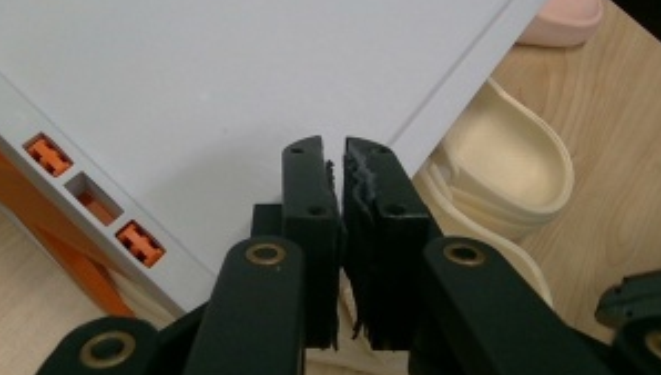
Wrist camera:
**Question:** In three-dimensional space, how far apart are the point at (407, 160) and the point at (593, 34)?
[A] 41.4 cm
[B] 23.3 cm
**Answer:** A

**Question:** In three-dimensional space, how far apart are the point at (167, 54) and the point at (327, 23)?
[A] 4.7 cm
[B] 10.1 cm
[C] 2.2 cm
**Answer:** A

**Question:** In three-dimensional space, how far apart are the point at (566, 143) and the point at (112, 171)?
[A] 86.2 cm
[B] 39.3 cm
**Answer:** B

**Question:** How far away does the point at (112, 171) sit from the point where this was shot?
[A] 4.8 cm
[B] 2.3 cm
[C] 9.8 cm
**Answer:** C

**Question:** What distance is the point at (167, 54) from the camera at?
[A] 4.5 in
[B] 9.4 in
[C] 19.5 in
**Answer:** A

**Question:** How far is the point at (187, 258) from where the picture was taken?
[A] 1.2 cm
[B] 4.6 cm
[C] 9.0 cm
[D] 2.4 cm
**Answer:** C

